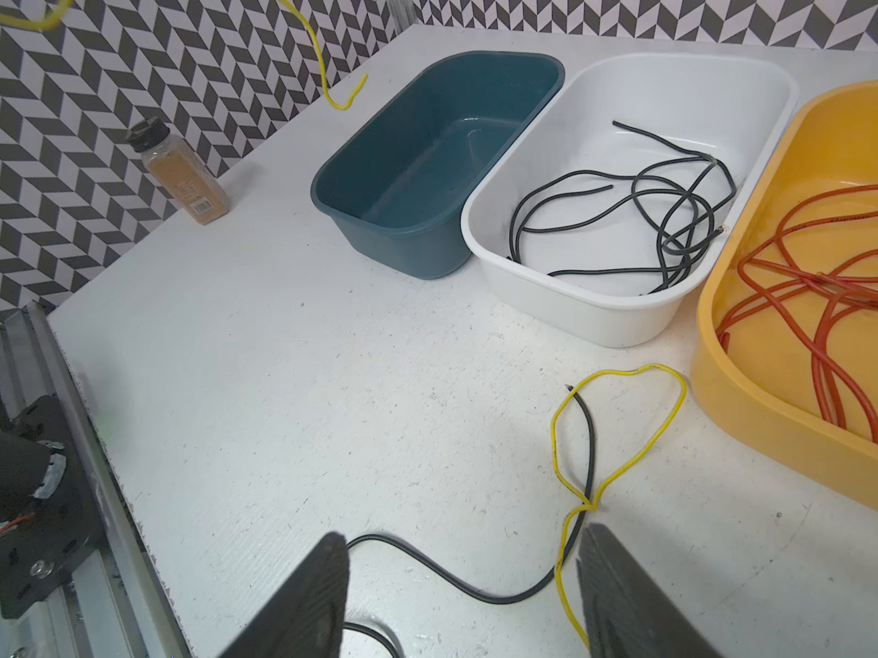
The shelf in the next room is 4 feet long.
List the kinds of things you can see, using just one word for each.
Bins, wires, bottle, table, wall, gripper
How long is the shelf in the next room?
The shelf in the next room is 4 feet long.
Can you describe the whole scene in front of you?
I see a white work surface with a row of open bins, some of them holding coiled wires, and a few loose wires lying on the table. A small bottle with a dark cap stands near a wall covered in a geometric black, white and grey pattern. Two dark gripper fingers reach in from the bottom of the view.
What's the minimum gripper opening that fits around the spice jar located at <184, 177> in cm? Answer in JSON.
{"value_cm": 5.3}
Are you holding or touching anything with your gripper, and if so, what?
My gripper fingers are open, and I don't appear to be holding anything between them.
